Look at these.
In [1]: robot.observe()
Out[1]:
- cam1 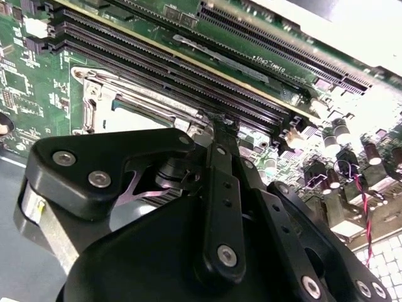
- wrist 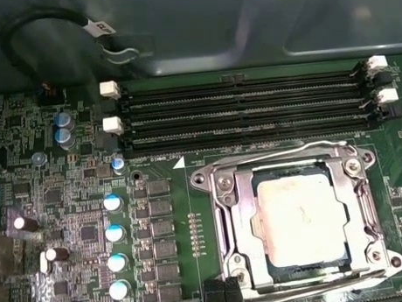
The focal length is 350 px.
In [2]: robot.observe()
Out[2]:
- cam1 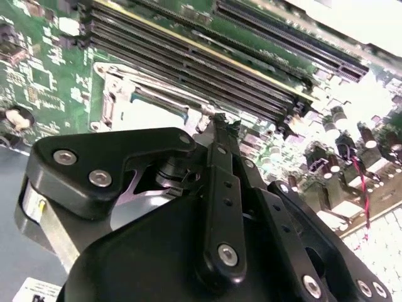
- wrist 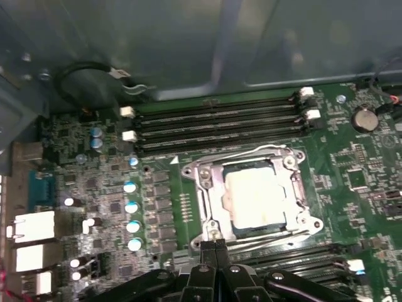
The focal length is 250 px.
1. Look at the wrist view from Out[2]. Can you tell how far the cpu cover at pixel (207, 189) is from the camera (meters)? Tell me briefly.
Somewhere near 0.193 metres.
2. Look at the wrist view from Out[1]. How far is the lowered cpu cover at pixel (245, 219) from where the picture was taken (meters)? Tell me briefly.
Depth: 0.172 metres.
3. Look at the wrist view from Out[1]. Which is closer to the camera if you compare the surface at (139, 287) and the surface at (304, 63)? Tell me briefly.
Closer: the surface at (139, 287)
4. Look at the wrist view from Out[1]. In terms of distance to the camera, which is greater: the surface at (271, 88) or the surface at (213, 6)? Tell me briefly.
The farther one is the surface at (271, 88).
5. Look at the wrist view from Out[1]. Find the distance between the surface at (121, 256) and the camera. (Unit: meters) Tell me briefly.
Looks like 0.162 metres.
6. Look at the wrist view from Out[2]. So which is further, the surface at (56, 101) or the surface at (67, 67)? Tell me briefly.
That's the surface at (56, 101).
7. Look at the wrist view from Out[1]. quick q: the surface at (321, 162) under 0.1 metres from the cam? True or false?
false
